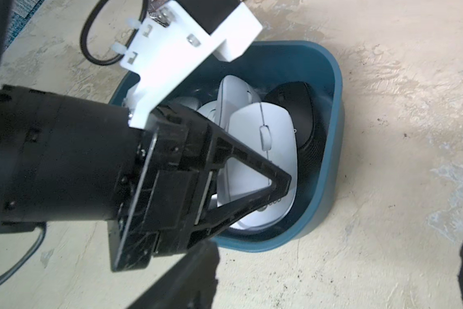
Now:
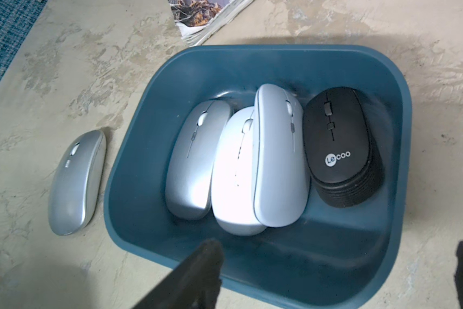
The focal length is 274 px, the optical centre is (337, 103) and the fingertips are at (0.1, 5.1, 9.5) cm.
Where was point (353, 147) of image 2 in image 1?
[299, 126]
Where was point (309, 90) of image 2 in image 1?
[269, 86]
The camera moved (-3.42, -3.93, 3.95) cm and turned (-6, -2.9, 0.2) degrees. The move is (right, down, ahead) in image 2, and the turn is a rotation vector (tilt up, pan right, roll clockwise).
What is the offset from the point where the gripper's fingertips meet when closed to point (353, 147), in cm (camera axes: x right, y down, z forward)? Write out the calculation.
In image 1: (299, 126)
Lens distortion: small
Corrected for the turn = (299, 126) rotated by (6, 2.9, -0.2) degrees = (313, 97)
Parallax in y = 97 - 147 = -50 px
Pixels from centre = 97 - 103 = -6 px
Depth = (focal length * move down - pixels from centre * move ahead) / parallax = (274 * (-3.93) - (-6) * 3.95) / (-50) = (-1076.82 - (-23.7)) / (-50) = -1053.12 / (-50) = 21.1 cm
Right of the camera: about 1.2 cm
Down from the camera: about 3.2 cm
From the fingertips = (right, down, depth) - fingertips = (1.2, 3.2, 21.1) - (0.1, 5.1, 9.5) = (1.1, -1.9, 11.6) cm
Would closing now pinch that exact spot? no
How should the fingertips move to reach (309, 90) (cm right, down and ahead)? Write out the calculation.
In image 1: (269, 86)
Lens distortion: small
Corrected for the turn = (269, 86) rotated by (6, 2.9, -0.2) degrees = (283, 57)
Parallax in y = 57 - 90 = -33 px
Pixels from centre = 57 - 103 = -46 px
Depth = (focal length * move down - pixels from centre * move ahead) / parallax = (274 * (-3.93) - (-46) * 3.95) / (-33) = (-1076.82 - (-181.7)) / (-33) = -895.12 / (-33) = 27.1 cm
Right of the camera = (x - centre x) * depth / focal length = (309 - 337) * 27.1 / 274 = -2.8 cm
Down from the camera = (y - centre y) * depth / focal length = (90 - 103) * 27.1 / 274 = -1.3 cm
From the fingertips = (right, down, depth) - fingertips = (-2.8, -1.3, 27.1) - (0.1, 5.1, 9.5) = (-2.9, -6.4, 17.6) cm
Would closing now pinch that exact spot? no
